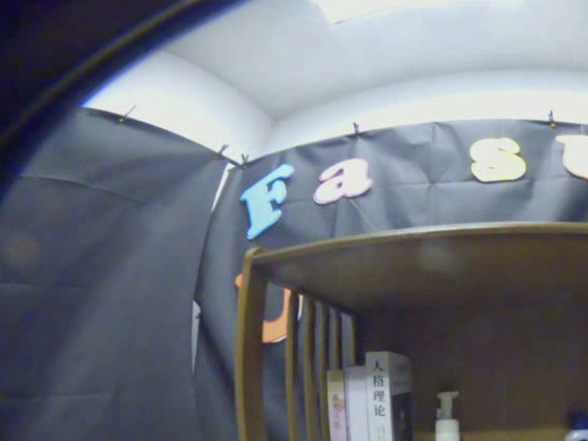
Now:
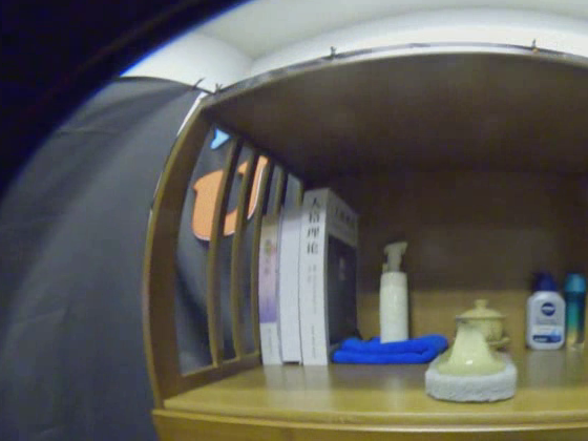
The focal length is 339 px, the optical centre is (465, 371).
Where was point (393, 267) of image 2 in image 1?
[446, 413]
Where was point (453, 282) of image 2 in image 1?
[498, 421]
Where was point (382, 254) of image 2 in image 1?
[435, 398]
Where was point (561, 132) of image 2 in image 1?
out of view
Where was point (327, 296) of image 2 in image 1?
out of view
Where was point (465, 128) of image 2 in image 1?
[508, 283]
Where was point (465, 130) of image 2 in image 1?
[508, 284]
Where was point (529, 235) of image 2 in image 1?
[566, 372]
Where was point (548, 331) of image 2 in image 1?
out of view
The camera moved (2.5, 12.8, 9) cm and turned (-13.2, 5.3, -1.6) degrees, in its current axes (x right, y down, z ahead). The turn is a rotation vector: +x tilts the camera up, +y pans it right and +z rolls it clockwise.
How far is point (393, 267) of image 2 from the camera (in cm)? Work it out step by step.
In image 1: (446, 413)
Lens distortion: too large to triangulate
Estimated depth ≈ 51.1 cm
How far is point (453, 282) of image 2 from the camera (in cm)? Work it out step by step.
In image 1: (498, 421)
Lens distortion: too large to triangulate
Estimated depth ≈ 53.9 cm
